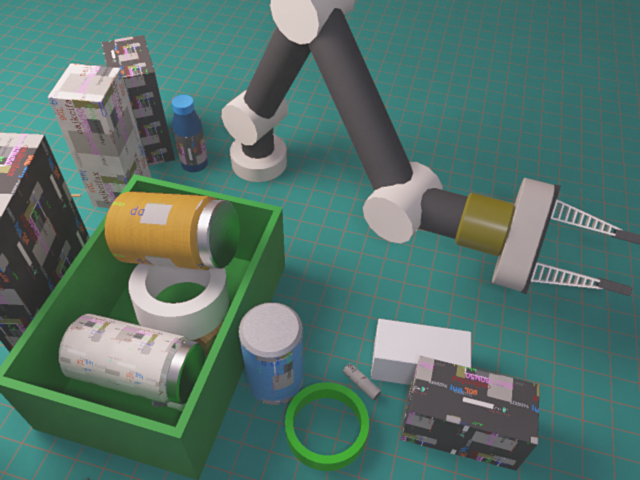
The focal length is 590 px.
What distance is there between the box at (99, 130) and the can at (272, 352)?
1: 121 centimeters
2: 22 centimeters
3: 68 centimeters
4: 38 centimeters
4
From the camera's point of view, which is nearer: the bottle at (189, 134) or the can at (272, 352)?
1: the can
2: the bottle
1
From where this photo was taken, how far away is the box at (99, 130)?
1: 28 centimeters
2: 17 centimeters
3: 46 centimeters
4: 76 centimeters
4
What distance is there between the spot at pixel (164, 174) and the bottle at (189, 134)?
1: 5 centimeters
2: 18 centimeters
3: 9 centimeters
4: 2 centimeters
3
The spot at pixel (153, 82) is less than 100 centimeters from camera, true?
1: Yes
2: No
1
